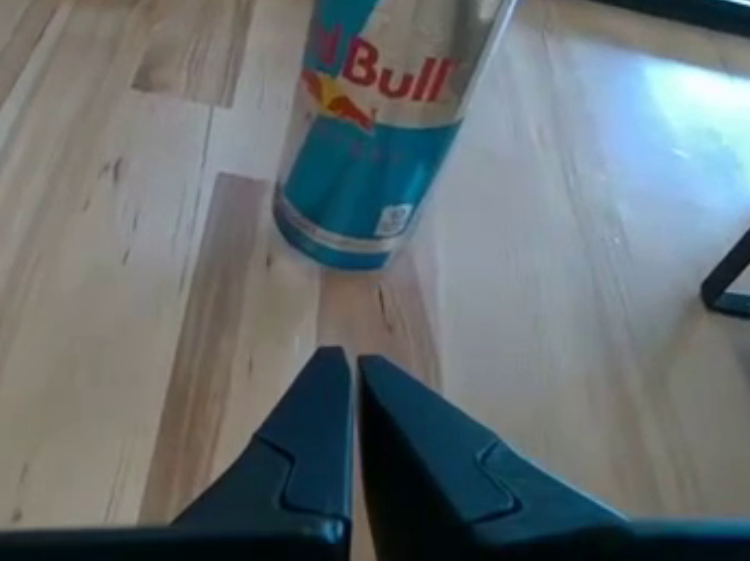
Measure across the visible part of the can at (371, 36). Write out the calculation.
Actual size ≈ 5.0 cm
Endpoints: (315, 12), (476, 82)
Size in the image = √((476 - 315)² + (82 - 12)²) = 176 px
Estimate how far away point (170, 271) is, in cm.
24.1
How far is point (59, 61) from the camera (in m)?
0.300
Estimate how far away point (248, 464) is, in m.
0.068
